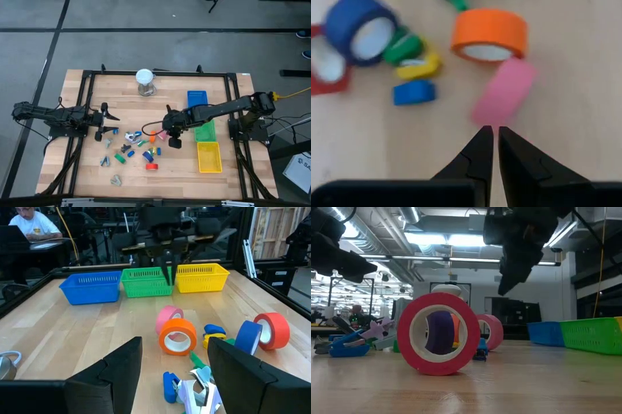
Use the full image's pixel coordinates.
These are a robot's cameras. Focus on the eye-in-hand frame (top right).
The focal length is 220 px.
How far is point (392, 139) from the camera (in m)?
0.224
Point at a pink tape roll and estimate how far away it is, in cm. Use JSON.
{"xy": [503, 91], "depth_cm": 14.8}
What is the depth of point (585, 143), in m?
0.202
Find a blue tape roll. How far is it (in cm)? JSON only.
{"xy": [363, 28], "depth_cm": 18.8}
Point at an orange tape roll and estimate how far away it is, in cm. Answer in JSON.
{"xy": [489, 33], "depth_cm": 15.6}
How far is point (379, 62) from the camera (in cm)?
22.6
